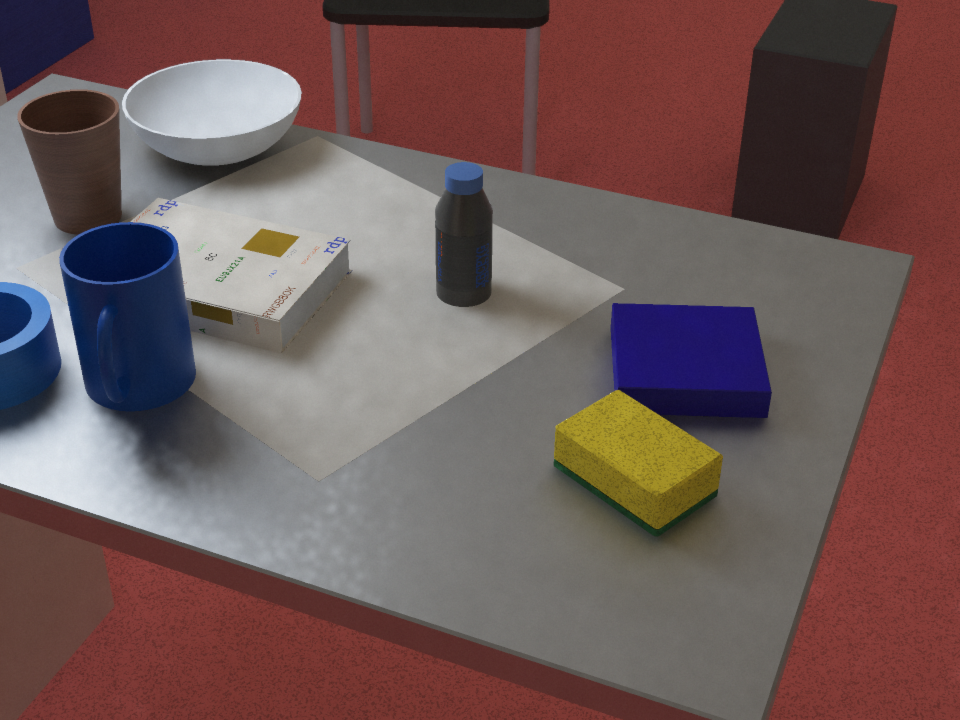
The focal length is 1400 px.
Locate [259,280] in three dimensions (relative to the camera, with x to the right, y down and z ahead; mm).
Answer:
(-177, -64, 1123)

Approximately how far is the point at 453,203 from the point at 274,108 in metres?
0.366

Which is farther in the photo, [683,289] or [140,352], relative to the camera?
[683,289]

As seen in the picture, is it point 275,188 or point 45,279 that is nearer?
point 45,279

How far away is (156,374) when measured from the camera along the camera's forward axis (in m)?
1.025

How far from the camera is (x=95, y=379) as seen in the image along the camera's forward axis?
1028 mm

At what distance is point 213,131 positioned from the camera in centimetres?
138.8

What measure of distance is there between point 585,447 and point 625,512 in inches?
2.03

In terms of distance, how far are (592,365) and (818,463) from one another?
192mm

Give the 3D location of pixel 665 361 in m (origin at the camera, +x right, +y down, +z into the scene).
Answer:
(0.139, 0.001, 1.050)

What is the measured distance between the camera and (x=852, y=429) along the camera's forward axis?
1027 mm

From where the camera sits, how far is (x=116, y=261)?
105.1cm

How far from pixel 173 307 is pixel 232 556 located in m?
0.201

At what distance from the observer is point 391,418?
1033 mm

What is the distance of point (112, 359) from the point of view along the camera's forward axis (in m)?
0.970

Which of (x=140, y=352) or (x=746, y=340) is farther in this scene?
(x=746, y=340)

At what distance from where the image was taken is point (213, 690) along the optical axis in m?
1.926
